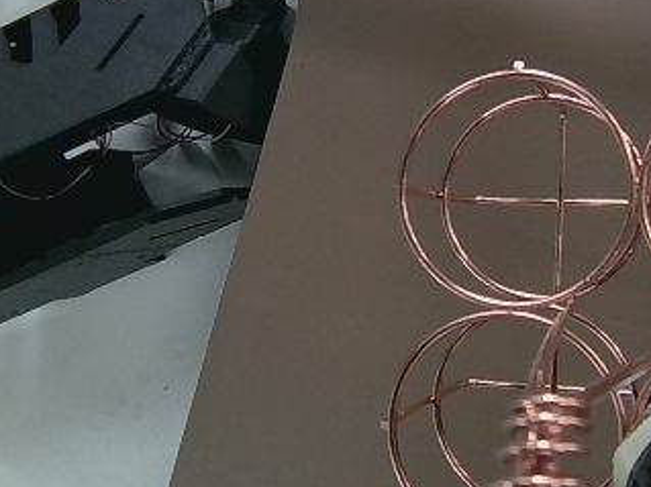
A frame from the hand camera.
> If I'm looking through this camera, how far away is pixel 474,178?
about 59.0 cm
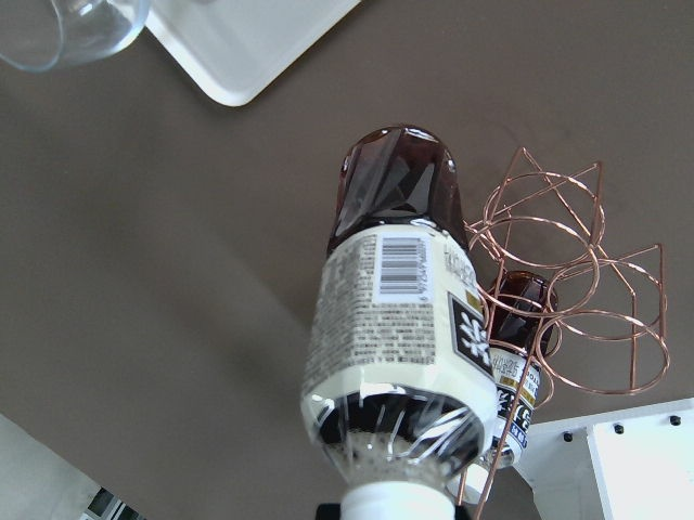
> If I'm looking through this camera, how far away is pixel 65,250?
about 70.3 cm
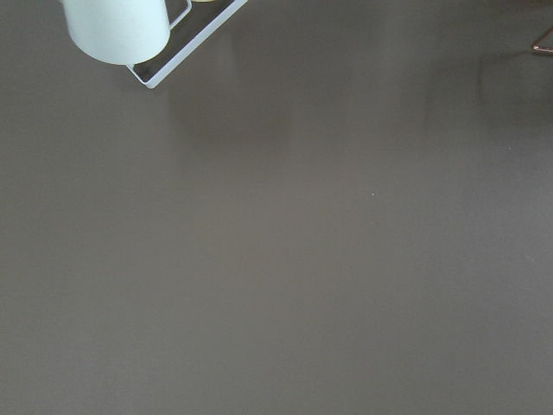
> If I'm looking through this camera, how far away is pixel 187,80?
about 38.5 cm
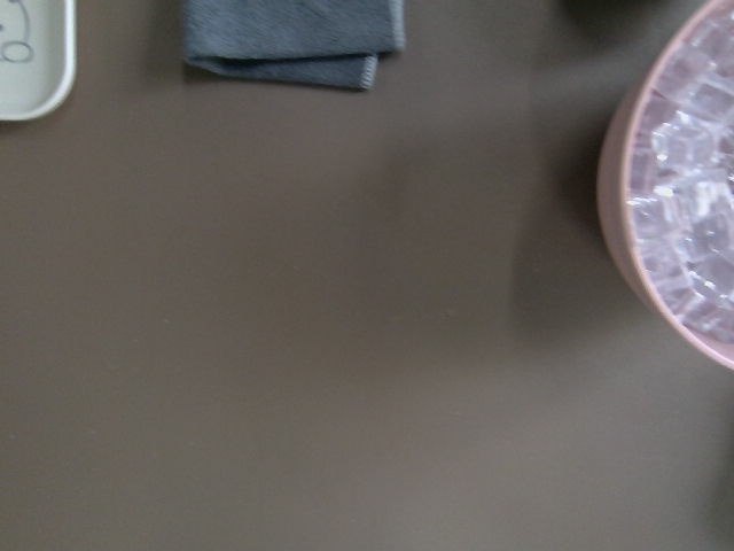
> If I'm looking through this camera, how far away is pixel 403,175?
about 33.0 cm
